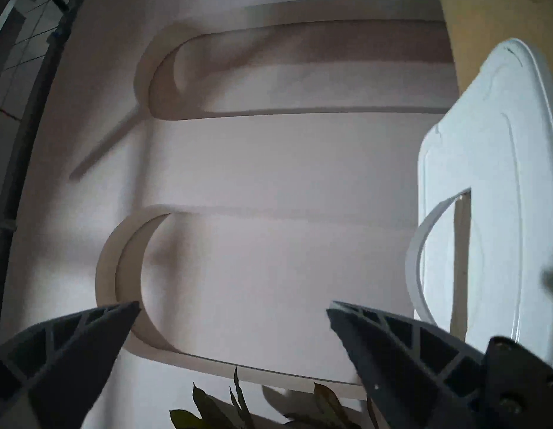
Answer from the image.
Question: Point (182, 21) is how far from the camera in meters? Tell me briefly.
Answer: The distance from the camera to point (182, 21) is 1.78 m.

Question: Where along the depth axis is point (264, 304), counting from the camera in meters? Tell me briefly.
Answer: Measured from the camera, point (264, 304) is 1.47 m away.

Question: I want to know how far point (293, 346) is from the camera. In meters, please. Tell me briefly.
Answer: Relative to the camera, point (293, 346) sits at a depth of 1.40 m.

Question: depth of point (60, 196)
In meters, please. Tell me briefly.
Answer: From where the picture was taken, point (60, 196) is about 1.60 m away.

Question: Let me know how far beyond point (383, 288) point (177, 92) sits along the viewing direction. In meters, please. Tell me briefly.
Answer: Point (177, 92) is farther from the camera than point (383, 288) by 0.46 m.

